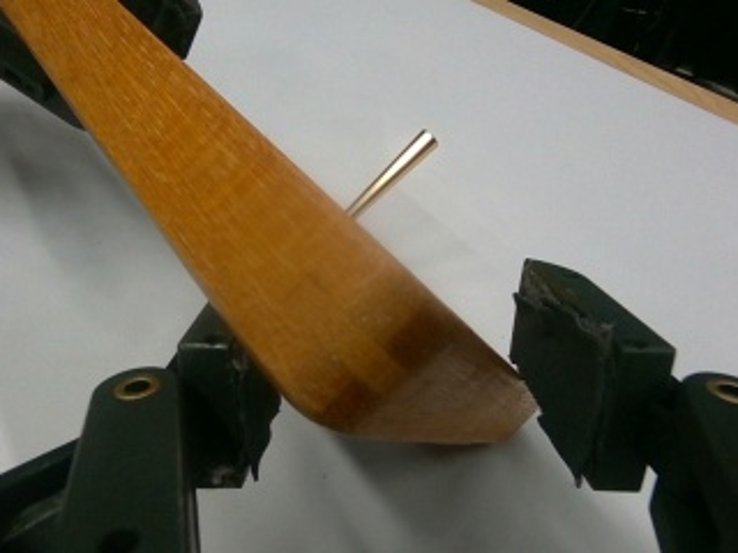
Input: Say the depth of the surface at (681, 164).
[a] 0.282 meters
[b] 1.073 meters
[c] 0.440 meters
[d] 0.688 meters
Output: a
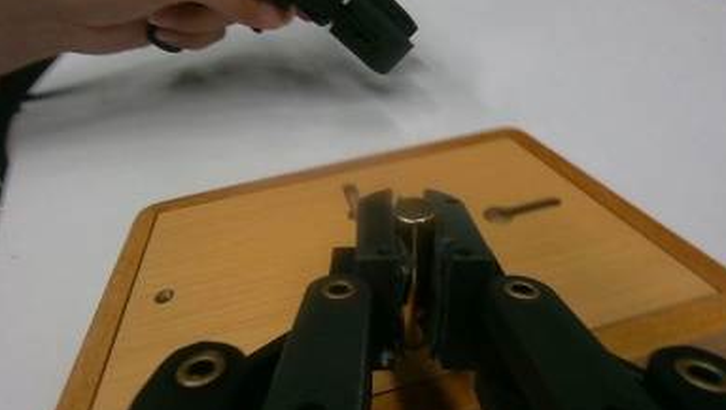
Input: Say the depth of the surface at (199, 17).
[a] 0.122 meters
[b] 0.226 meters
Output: b
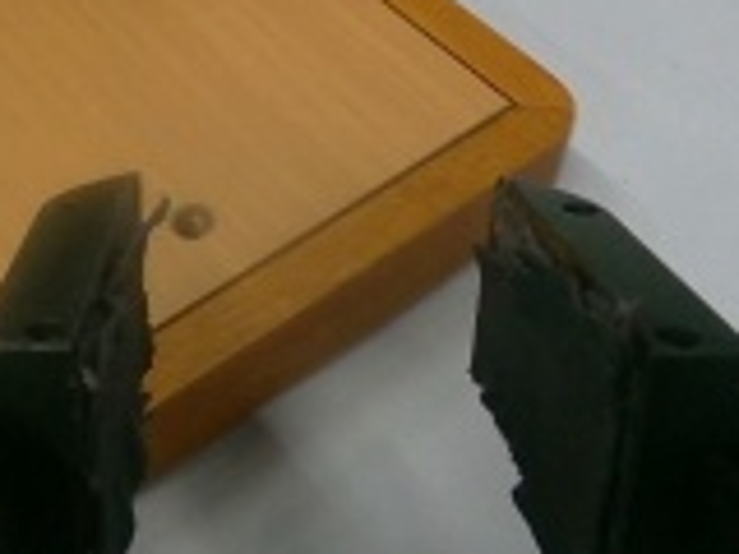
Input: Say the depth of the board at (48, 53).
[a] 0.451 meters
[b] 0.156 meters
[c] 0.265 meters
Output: b
